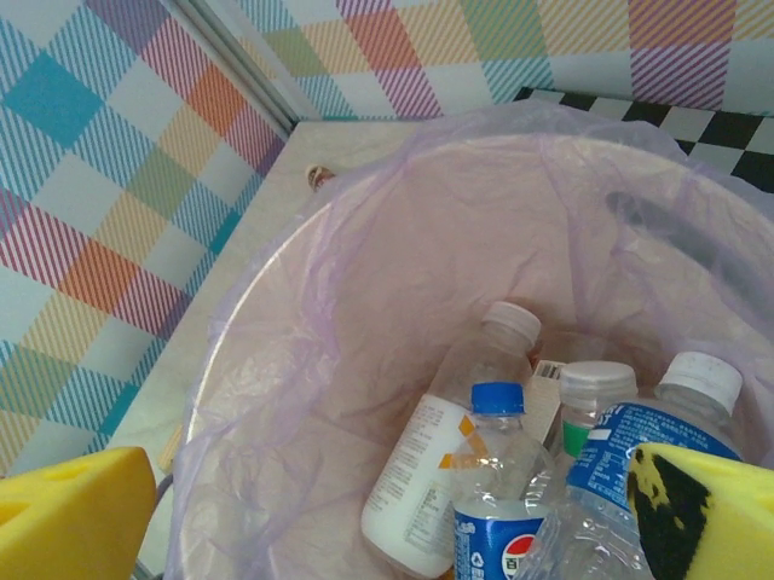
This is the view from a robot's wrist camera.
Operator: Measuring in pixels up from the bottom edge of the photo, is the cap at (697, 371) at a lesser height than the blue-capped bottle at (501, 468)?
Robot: no
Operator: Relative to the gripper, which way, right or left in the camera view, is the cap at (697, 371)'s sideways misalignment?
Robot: right
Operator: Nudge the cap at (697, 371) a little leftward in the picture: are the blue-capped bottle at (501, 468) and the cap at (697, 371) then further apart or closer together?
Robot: closer together
